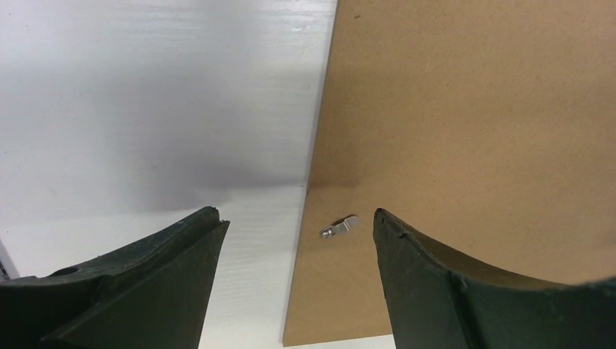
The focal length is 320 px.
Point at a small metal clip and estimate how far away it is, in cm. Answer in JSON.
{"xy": [341, 227], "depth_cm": 18.1}
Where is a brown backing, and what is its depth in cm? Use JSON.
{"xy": [467, 132], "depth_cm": 16.5}
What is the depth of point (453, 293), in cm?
6.6
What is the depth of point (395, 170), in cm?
16.8
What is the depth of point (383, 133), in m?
0.155
